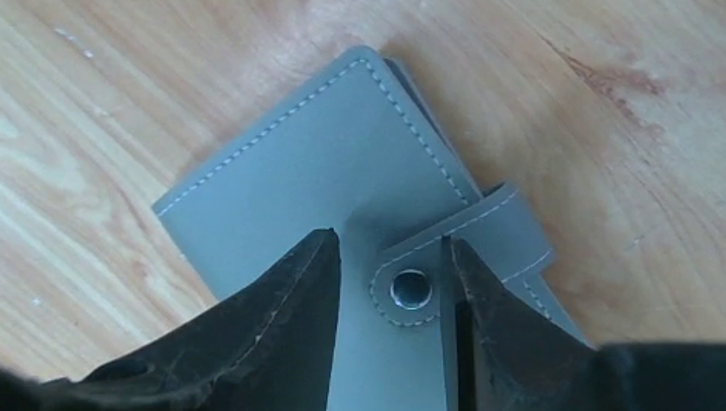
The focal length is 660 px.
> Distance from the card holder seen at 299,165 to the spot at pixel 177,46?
Close to 5.0 centimetres.
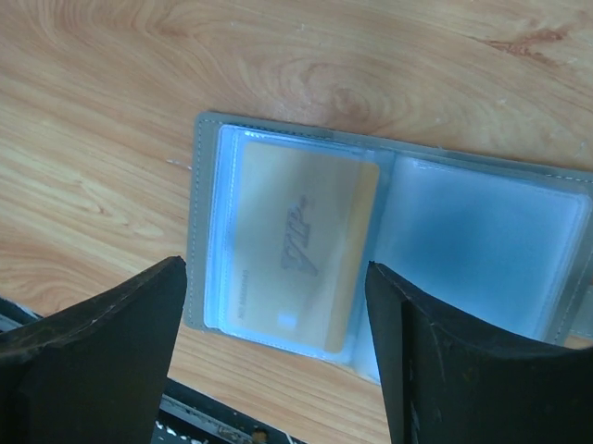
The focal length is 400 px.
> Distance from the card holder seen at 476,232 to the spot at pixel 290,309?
Close to 8.2 centimetres.
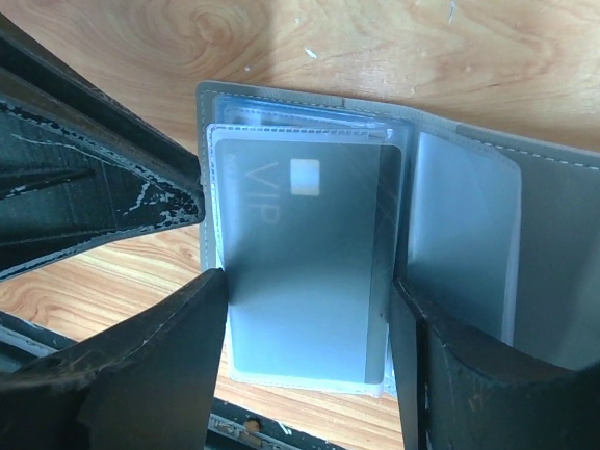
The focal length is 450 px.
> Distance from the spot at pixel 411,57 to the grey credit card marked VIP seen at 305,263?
Close to 7.1 centimetres.
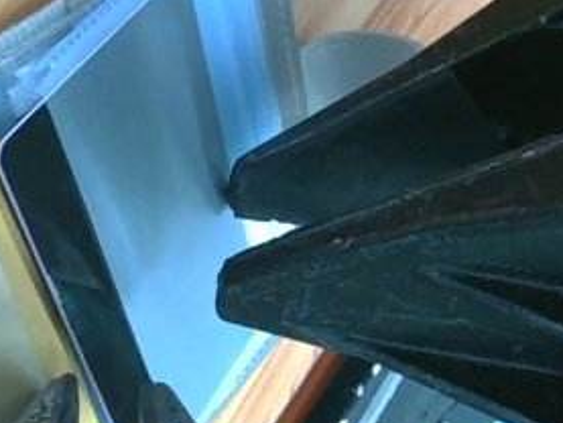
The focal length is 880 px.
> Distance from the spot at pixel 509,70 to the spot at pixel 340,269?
Close to 4.5 centimetres.
